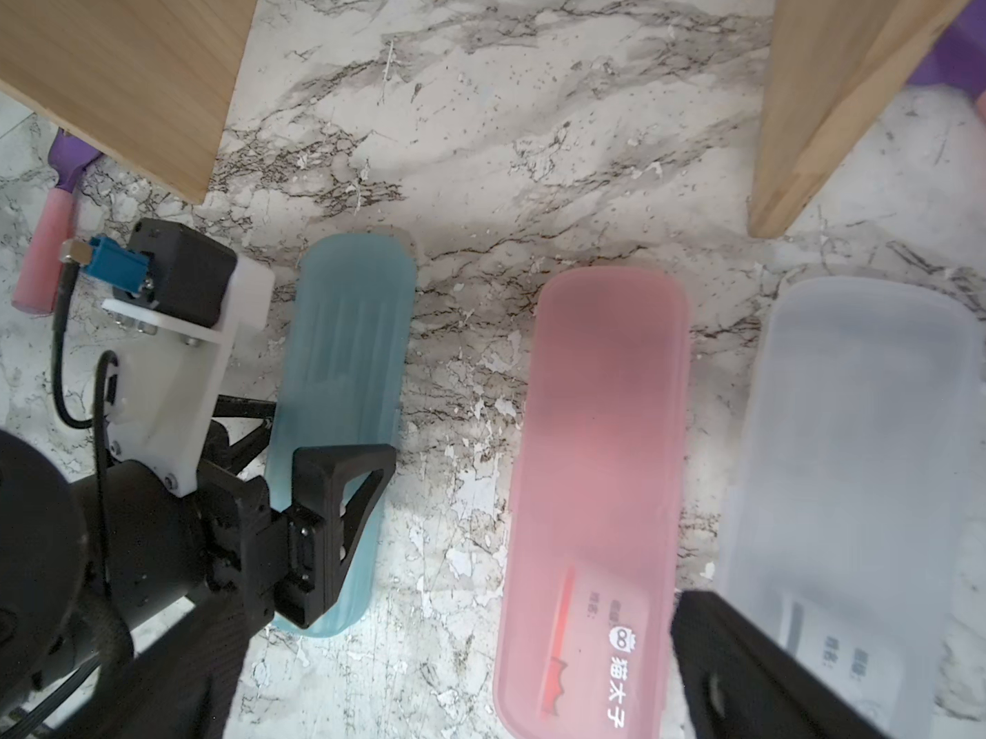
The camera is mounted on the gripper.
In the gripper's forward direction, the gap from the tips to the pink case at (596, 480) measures 11.4 centimeters.
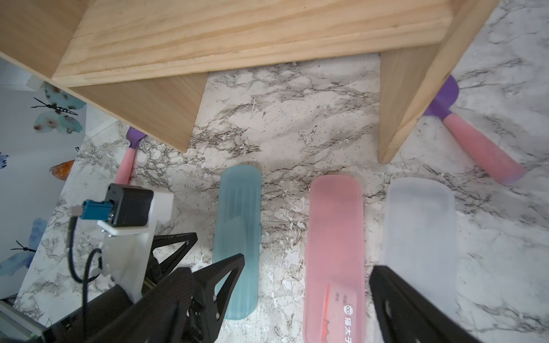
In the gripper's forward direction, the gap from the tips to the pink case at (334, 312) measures 8.3 centimeters.
